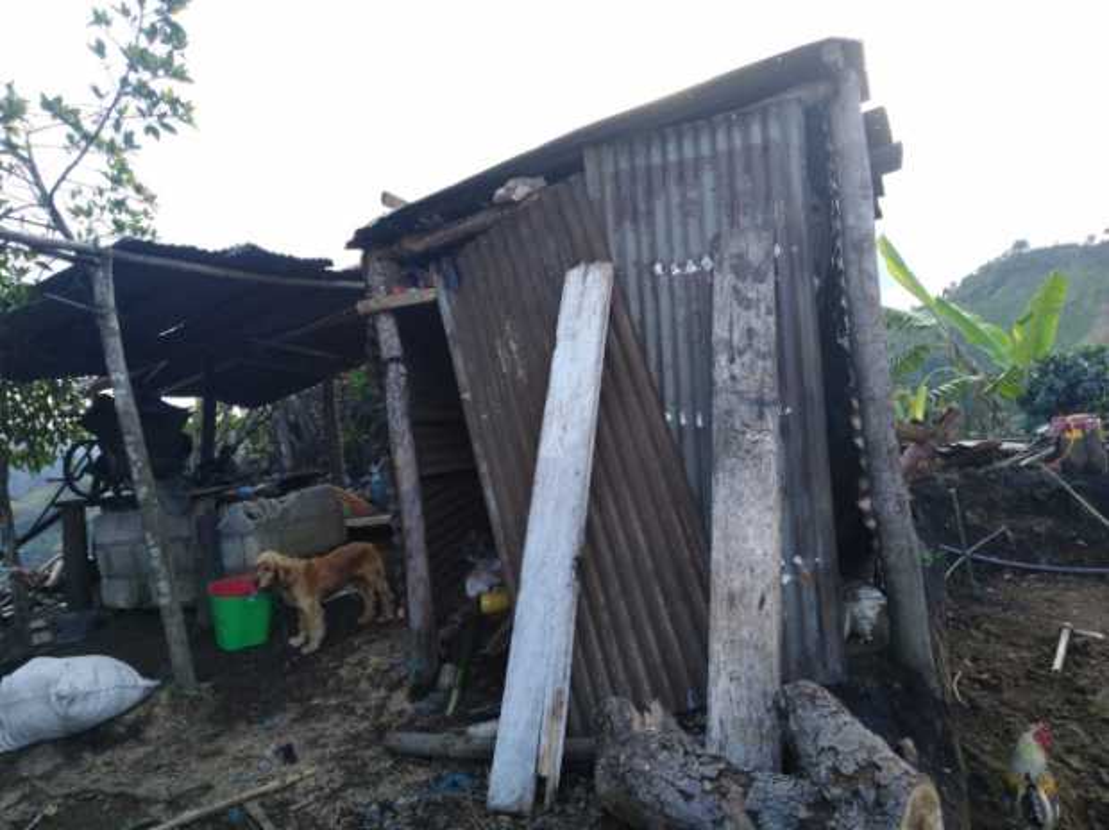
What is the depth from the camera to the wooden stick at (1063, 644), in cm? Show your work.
Edge pixels: (1068, 622), (1055, 672)
Physical size across the line of sight ≈ 35.0 cm
Apparent size = √((1068 - 1055)² + (672 - 622)²) = 52 px
Focal length ≈ 620 px
Distance from the camera = focal length · physical size / apparent size = 620 · 35.0 / 52 = 417.3 cm
